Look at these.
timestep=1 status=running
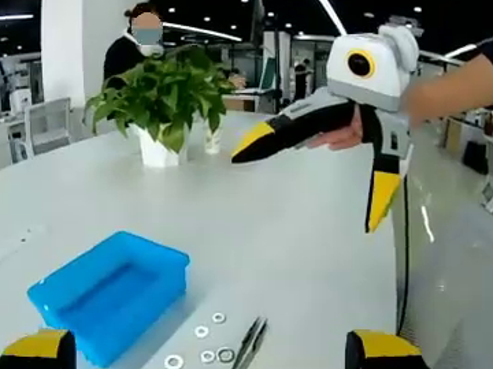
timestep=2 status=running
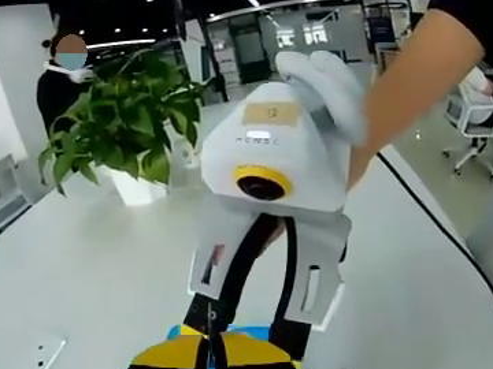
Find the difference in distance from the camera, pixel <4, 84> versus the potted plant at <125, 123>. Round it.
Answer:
150 cm
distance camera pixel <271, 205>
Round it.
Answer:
16 cm
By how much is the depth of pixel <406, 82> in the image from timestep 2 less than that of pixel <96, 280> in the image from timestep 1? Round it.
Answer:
13 cm
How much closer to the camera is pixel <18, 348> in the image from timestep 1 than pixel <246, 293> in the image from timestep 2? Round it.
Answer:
29 cm
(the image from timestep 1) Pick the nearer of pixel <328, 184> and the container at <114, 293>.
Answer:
The container at <114, 293>
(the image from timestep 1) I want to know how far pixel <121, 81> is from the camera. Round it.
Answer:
72 cm
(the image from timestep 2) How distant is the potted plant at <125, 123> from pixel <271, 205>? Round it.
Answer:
42 cm
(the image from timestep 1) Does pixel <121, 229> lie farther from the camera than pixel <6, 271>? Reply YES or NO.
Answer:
YES
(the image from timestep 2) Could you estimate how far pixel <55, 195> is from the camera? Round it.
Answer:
90 cm
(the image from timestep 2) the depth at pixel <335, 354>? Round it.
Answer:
25 cm
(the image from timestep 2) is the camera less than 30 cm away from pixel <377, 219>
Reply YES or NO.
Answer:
NO
